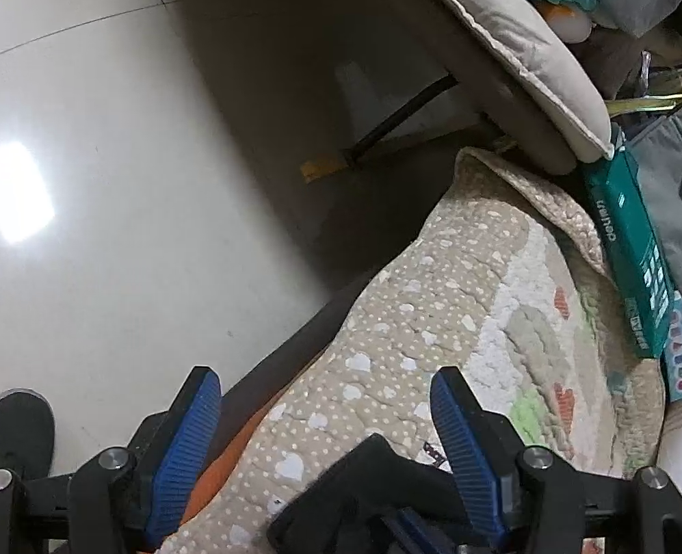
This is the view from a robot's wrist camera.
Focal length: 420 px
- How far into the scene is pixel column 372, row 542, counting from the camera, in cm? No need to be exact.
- 21 centimetres.
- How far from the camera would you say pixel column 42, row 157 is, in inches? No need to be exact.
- 17 inches.
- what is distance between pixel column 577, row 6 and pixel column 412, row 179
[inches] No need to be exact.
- 22 inches.
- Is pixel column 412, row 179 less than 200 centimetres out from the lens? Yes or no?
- Yes.
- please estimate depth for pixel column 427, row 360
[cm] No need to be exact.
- 31 centimetres.
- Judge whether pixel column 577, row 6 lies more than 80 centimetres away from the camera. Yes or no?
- No.
